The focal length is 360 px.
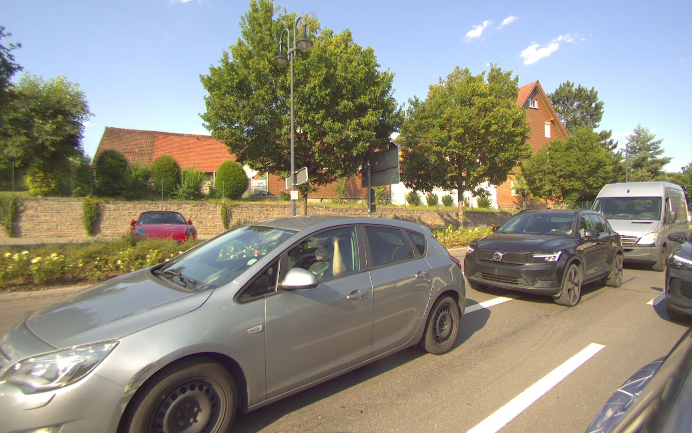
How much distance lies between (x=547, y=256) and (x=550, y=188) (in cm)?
2147

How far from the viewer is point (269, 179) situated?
2591 centimetres

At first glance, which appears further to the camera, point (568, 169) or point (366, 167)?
point (568, 169)

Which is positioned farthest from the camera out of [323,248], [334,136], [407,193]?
[407,193]

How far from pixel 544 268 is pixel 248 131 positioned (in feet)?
31.5

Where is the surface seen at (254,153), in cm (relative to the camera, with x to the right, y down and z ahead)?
(-364, -238, 1509)

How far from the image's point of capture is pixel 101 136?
3757 cm

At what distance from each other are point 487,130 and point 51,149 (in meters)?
20.5

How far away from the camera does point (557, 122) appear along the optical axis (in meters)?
37.7

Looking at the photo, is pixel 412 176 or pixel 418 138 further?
pixel 412 176

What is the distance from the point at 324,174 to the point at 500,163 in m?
12.0

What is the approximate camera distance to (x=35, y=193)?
18.8 metres

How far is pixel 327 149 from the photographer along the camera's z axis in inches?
547

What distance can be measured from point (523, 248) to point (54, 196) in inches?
894

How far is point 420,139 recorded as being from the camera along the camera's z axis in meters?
18.5

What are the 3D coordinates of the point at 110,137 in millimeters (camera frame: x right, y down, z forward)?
(-24497, -7643, 38015)

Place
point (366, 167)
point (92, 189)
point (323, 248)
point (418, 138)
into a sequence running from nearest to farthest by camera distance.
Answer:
point (323, 248), point (366, 167), point (418, 138), point (92, 189)

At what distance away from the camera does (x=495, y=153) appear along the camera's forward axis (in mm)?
17854

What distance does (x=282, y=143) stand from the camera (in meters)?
12.6

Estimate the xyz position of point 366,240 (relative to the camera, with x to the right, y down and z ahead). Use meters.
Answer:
(0.23, 0.25, 3.35)

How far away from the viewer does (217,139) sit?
1410cm

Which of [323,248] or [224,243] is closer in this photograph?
[323,248]

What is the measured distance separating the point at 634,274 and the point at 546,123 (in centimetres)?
3238
